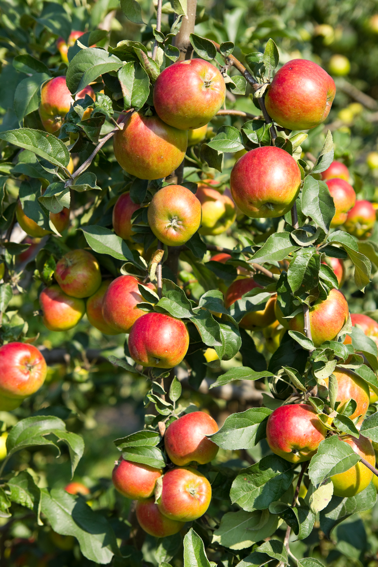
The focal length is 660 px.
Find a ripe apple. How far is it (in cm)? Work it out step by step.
Position in the image: (149, 147)
Edge pixels: (113, 141), (185, 152)
Span in the image = √((185 - 113)² + (152 - 141)²) = 73 px
True span ≈ 7.3 cm
Distance = focal length × true span / span in the image = 660 × 7.3 / 73 = 66.0 cm
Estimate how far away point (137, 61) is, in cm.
66.0
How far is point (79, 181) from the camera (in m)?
0.660
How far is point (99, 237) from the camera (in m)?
0.749
